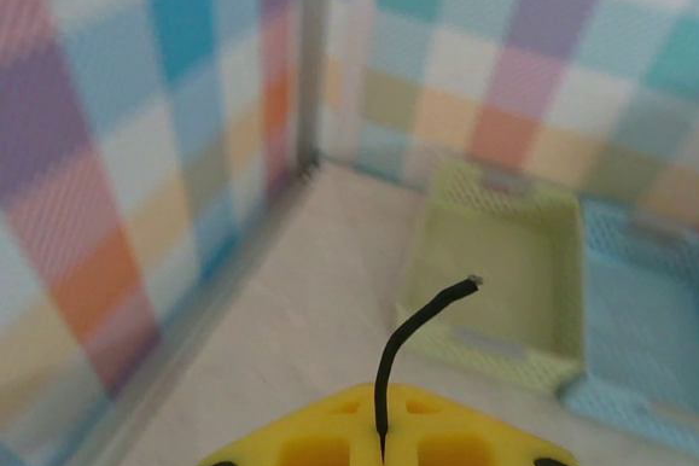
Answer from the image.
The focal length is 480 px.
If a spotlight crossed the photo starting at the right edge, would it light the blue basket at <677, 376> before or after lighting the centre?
before

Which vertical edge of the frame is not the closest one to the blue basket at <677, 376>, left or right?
left

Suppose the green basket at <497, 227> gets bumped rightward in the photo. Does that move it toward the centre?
no

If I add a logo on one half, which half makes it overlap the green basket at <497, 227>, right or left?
right

